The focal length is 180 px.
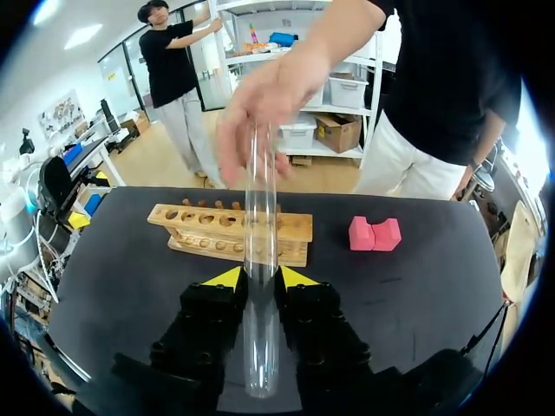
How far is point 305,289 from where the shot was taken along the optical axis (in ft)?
0.27

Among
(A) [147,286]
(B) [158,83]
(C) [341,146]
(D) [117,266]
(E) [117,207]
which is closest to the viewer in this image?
(A) [147,286]

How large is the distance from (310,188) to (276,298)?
1.41 m

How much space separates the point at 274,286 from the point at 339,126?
1.45m

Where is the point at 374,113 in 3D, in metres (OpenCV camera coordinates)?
(0.840, -0.698, 1.133)

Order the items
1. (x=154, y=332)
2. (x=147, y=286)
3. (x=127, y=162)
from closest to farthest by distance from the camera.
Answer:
(x=154, y=332) < (x=147, y=286) < (x=127, y=162)

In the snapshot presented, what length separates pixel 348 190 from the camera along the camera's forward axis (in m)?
1.40

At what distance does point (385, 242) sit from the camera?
0.24 meters

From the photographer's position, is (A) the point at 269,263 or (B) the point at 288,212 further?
(B) the point at 288,212

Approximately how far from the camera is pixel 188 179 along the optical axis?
171.0 cm

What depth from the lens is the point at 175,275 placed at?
0.26m

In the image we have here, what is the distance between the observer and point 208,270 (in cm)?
26.7

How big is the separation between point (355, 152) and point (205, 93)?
293.7 centimetres

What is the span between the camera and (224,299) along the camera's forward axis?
0.231 ft

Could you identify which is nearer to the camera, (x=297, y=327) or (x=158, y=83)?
(x=297, y=327)

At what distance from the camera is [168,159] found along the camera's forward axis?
2049 millimetres

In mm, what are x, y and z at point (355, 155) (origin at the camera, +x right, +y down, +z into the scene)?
(794, -419, 1480)

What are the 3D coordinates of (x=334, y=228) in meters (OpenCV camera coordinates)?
(0.117, 0.046, 0.301)

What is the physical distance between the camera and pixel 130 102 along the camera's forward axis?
2992 millimetres

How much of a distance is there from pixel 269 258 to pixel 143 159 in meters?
2.83

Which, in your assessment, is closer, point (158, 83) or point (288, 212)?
point (288, 212)

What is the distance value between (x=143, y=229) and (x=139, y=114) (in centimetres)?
411.9

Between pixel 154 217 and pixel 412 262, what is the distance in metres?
0.43
